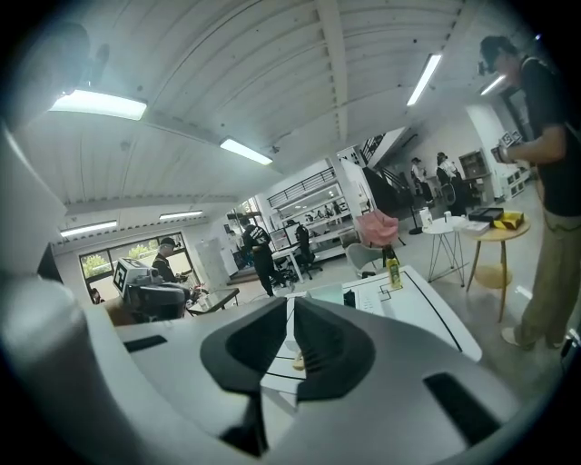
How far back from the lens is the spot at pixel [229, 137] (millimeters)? It's 1456 mm away.
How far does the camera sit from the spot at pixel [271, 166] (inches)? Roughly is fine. I'd say 133 in.
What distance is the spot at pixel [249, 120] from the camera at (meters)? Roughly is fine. I'd say 1.66 m.
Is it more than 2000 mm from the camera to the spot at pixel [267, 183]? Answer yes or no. Yes
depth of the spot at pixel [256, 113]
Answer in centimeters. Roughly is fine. About 159 cm from the camera.
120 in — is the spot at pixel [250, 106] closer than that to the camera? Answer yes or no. Yes
